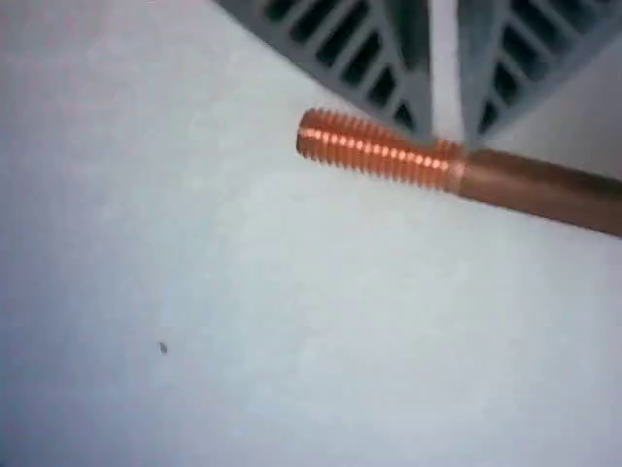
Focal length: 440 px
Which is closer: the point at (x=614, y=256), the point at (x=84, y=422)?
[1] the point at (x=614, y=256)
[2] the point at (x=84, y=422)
2
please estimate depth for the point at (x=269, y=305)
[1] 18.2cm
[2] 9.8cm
1
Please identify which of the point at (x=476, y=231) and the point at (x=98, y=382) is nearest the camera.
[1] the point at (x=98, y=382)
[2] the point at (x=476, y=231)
1
